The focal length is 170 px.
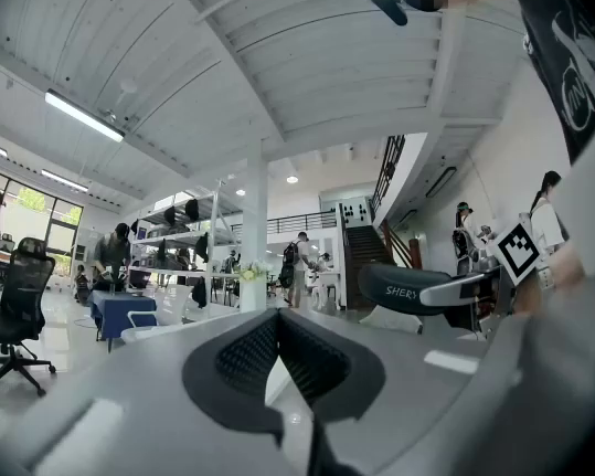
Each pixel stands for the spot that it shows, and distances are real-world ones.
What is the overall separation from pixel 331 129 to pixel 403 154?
1720mm

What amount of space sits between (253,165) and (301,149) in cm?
71.1

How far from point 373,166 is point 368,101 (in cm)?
579.5

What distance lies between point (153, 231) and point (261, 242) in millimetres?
1715

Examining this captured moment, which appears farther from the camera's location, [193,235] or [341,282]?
[341,282]

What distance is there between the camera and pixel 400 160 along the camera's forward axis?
9.522 ft

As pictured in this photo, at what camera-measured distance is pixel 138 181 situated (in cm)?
260.5

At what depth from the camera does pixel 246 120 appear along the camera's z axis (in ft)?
5.980

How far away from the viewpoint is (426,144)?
1938mm

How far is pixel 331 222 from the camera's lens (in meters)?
7.174

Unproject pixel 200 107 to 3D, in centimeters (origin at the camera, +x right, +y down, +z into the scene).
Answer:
(-115.0, -158.6, 147.7)

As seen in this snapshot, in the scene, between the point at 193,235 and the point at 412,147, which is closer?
the point at 193,235

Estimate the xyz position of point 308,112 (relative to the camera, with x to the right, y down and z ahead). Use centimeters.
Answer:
(17.2, -159.8, 180.3)

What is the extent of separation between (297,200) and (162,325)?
693.5 cm

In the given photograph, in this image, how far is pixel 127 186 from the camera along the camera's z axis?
8.625 feet

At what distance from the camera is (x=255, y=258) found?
1779 millimetres

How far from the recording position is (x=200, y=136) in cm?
193.0

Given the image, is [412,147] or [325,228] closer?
[412,147]

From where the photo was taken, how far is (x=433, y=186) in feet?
9.850

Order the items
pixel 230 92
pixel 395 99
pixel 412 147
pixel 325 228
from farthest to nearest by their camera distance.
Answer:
pixel 325 228
pixel 412 147
pixel 395 99
pixel 230 92

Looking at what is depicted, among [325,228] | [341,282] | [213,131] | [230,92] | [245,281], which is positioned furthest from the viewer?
[325,228]

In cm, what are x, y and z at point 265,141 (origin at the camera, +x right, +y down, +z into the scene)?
(-45.0, -140.9, 218.0)

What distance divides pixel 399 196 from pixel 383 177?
1.772m
